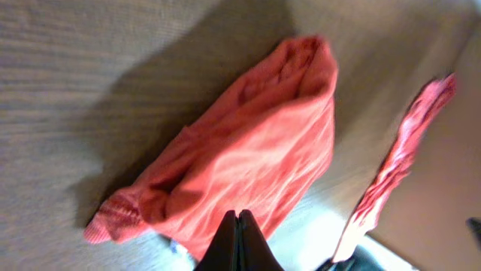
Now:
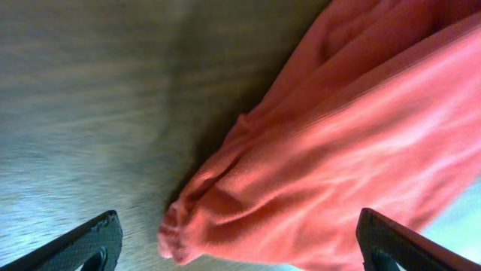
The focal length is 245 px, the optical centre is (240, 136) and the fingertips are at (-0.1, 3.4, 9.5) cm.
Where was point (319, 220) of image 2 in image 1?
[225, 205]
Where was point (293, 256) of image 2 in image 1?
[206, 234]
